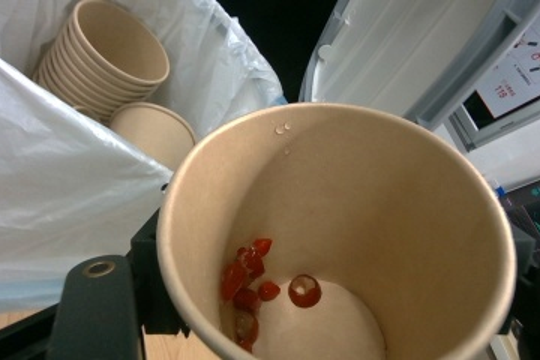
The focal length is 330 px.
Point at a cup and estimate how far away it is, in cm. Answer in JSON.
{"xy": [329, 177], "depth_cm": 11.5}
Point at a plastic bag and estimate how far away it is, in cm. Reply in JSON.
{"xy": [66, 183], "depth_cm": 13.5}
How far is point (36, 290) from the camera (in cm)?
15.6
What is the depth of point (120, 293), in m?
0.060
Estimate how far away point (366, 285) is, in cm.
13.4
